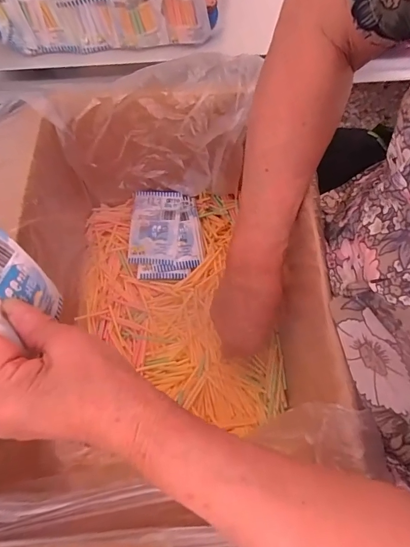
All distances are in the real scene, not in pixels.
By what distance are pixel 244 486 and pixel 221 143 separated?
1.048 ft

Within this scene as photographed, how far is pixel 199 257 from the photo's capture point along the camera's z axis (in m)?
0.491

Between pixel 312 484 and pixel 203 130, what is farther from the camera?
pixel 203 130

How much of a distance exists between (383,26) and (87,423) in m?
0.293

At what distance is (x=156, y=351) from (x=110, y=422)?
25.8 centimetres

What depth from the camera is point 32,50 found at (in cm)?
41.8

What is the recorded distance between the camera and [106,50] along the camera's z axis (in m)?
0.428

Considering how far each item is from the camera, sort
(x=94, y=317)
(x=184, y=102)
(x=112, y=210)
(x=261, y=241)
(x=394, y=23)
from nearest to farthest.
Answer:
(x=394, y=23)
(x=261, y=241)
(x=184, y=102)
(x=94, y=317)
(x=112, y=210)

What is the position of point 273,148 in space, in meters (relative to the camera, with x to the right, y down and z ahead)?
(0.058, -0.106, 0.300)

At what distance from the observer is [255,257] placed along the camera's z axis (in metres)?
0.336

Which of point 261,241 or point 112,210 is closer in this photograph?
point 261,241

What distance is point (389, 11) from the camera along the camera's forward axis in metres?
0.210

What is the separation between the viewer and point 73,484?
0.817ft

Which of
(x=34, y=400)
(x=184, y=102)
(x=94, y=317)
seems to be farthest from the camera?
(x=94, y=317)

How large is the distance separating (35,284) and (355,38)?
0.281 metres

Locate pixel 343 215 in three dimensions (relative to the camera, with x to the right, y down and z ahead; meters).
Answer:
(0.122, -0.052, 0.321)

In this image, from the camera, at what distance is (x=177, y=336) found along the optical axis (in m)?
0.464

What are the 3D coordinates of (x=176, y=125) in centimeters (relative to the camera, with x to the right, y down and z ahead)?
(-3.2, -16.6, 39.4)

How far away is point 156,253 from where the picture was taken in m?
0.477

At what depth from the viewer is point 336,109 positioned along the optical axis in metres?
0.287

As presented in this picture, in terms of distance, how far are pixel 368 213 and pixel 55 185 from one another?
11.69 inches

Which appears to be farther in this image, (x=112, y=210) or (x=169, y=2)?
(x=112, y=210)

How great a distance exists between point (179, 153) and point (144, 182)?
0.085m
